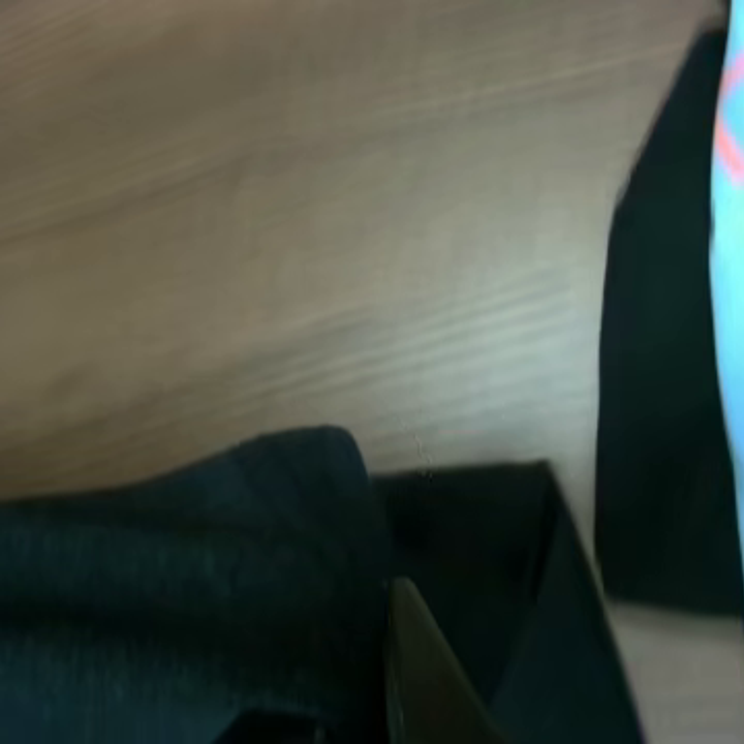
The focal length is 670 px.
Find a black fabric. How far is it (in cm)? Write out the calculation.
Location: (668, 530)
Opposite edges: (654, 127), (671, 608)
Span in the image = sqrt((671 - 654)**2 + (608 - 127)**2) = 481 px
Physical span ~ 20.7 cm
Depth = focal length * physical span / span in the image = 670 * 20.7 / 481 = 28.8 cm
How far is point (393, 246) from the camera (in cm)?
33.0
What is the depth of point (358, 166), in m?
0.340
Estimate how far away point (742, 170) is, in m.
0.276
